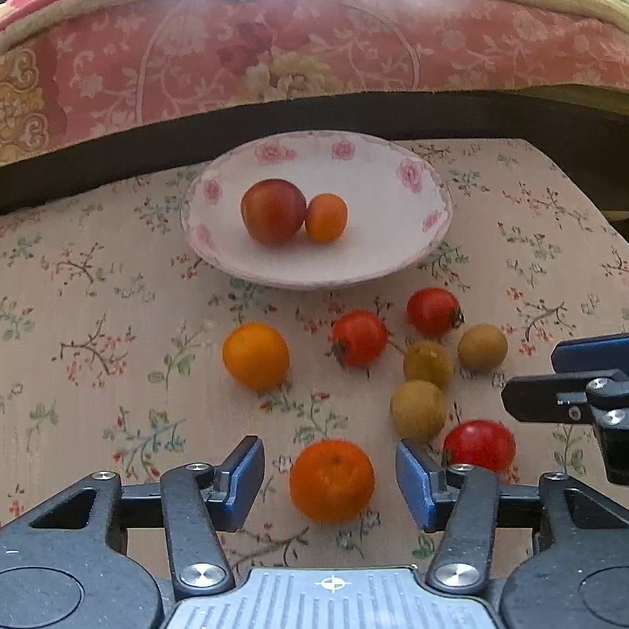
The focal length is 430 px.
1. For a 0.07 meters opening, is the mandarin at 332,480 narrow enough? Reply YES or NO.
YES
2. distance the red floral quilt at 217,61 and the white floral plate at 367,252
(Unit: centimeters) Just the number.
21.4
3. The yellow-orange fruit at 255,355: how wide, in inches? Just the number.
1.2
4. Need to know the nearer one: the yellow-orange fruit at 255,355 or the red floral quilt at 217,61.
yellow-orange fruit
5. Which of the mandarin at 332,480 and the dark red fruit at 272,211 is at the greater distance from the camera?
dark red fruit
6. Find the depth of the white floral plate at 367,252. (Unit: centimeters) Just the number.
27.6
